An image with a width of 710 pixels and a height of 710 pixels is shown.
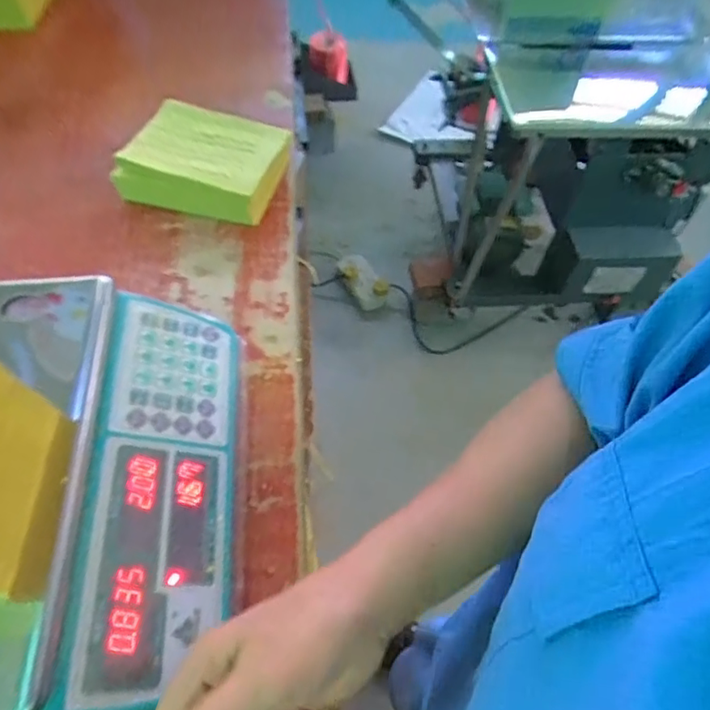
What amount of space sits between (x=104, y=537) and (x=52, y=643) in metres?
0.06

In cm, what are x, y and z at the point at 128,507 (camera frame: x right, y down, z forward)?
(-15.3, 10.3, 37.0)

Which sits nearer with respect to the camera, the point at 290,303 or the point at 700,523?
the point at 700,523

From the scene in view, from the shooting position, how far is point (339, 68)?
1.79 m

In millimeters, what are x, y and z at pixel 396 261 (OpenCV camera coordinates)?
(120, -274, 1598)

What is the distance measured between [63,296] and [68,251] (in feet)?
0.56

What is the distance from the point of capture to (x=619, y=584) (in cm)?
21.5

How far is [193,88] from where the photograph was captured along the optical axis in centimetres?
95.2

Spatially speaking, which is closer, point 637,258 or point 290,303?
point 290,303

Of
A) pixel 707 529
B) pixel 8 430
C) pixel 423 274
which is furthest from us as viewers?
pixel 423 274

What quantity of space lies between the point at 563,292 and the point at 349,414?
659mm

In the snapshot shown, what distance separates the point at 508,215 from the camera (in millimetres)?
1369

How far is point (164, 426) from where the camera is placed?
40.9 centimetres

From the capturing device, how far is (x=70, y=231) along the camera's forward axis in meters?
0.57

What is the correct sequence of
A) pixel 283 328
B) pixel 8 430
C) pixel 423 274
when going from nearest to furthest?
pixel 8 430 < pixel 283 328 < pixel 423 274

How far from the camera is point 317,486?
4.549 ft

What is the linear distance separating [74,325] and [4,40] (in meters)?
0.65

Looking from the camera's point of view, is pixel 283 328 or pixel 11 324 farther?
pixel 283 328

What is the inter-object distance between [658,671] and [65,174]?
70.9 cm

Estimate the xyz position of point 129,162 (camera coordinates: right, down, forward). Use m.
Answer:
(-0.236, -0.202, 0.573)

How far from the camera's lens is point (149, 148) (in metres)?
0.60

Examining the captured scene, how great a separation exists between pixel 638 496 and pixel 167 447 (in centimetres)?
31.0

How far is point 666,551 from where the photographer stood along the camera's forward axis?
0.20 m
